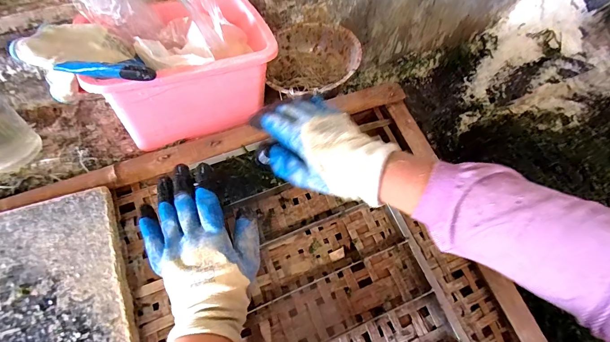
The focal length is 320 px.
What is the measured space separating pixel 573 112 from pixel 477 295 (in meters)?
0.671

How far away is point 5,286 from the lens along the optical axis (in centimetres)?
33.8

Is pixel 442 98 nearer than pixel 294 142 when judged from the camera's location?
No

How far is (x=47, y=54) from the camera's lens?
1.264 ft

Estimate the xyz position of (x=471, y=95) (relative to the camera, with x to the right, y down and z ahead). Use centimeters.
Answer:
(43.4, -19.8, 82.2)

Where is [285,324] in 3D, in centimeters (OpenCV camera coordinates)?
(-2.2, 17.9, 36.7)

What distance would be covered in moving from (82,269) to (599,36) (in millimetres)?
1305

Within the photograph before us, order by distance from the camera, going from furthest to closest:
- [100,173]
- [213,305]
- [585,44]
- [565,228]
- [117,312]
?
[585,44], [100,173], [117,312], [213,305], [565,228]

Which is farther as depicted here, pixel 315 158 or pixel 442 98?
pixel 442 98

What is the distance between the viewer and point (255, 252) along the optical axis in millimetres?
363

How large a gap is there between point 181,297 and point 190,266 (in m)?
0.032

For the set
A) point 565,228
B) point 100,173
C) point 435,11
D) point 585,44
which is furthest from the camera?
point 585,44

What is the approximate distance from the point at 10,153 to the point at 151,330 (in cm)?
36.1

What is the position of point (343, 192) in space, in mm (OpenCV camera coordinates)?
(40, 22, 328)

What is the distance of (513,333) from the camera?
384 millimetres

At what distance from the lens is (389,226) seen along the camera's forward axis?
423 mm

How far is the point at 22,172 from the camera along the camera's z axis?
1.597 ft

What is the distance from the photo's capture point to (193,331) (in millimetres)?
289

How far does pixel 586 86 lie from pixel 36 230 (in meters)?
1.218

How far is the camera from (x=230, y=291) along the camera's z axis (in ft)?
1.028

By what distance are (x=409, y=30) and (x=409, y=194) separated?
673 mm

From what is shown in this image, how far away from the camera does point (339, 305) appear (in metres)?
0.379

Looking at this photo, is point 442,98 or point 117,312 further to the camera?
point 442,98
